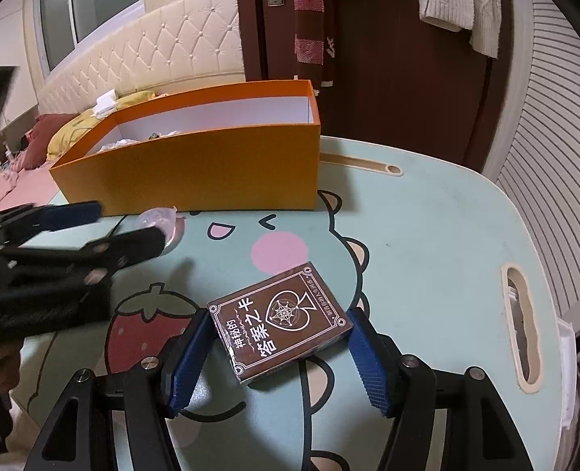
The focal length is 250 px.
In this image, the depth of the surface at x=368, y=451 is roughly 8 cm.
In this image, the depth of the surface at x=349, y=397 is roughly 9 cm.
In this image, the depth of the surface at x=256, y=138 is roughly 13 cm.
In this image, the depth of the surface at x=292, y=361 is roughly 9 cm.
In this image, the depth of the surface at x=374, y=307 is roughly 13 cm.
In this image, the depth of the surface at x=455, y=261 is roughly 15 cm.
